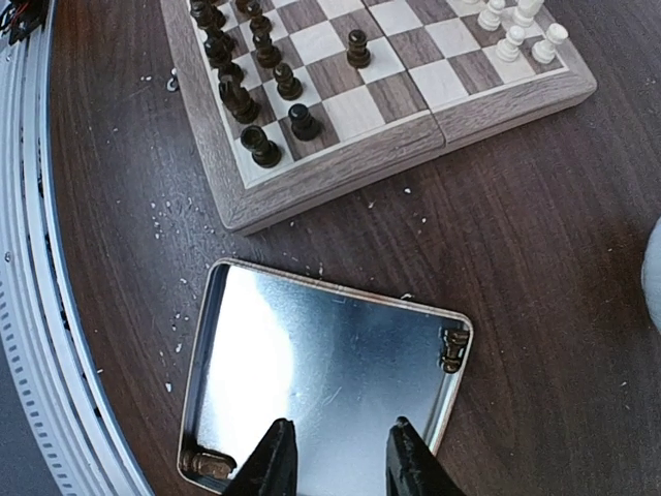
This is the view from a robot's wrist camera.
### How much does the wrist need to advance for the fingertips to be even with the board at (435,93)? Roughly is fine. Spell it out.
one hundred fifty-eight millimetres

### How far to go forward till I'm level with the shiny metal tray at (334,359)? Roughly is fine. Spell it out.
one hundred four millimetres

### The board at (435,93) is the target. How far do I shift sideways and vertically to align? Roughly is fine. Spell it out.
right by sixty millimetres, up by ninety-four millimetres

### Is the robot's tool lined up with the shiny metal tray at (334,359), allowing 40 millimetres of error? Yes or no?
no

